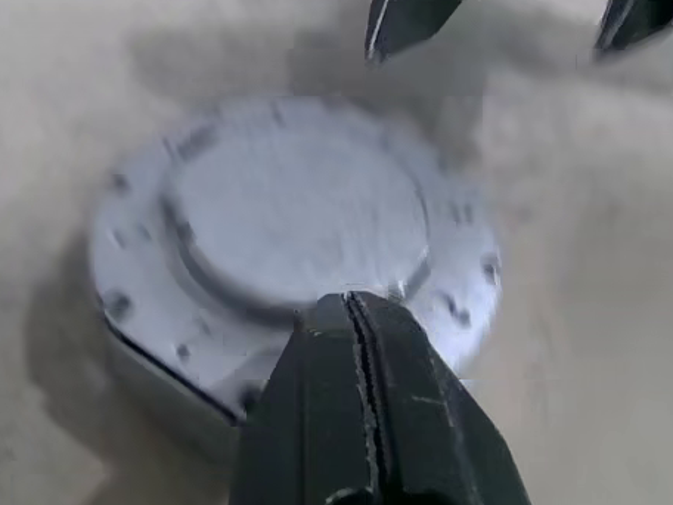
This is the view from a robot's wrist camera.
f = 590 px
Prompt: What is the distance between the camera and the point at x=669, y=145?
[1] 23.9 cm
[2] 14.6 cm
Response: 1

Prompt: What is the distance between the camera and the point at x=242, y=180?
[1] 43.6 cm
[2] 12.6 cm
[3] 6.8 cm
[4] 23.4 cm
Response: 2

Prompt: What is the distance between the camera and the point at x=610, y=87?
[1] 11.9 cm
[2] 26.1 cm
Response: 2

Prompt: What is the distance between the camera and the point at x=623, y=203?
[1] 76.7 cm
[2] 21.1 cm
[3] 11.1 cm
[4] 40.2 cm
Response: 2

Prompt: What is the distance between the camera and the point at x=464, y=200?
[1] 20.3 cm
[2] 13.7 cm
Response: 2

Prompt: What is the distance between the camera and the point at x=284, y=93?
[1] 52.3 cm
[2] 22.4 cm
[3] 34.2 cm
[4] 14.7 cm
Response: 2

